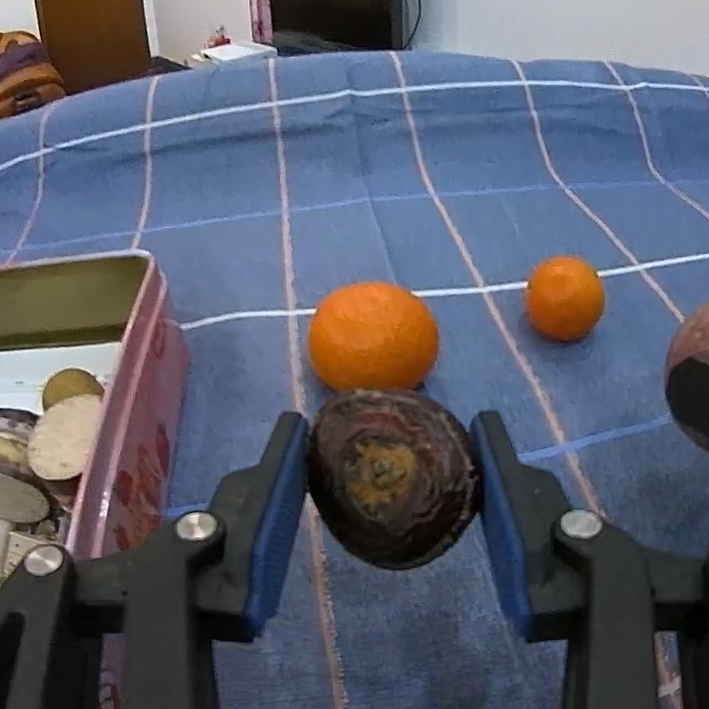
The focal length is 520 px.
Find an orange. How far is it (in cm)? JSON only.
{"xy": [372, 336], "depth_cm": 17.3}
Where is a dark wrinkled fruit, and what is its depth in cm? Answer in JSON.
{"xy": [392, 463], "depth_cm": 10.2}
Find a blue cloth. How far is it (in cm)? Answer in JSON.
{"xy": [386, 695], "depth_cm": 10.5}
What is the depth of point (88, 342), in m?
0.204
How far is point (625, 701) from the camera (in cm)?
4.2
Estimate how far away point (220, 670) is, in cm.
10.9
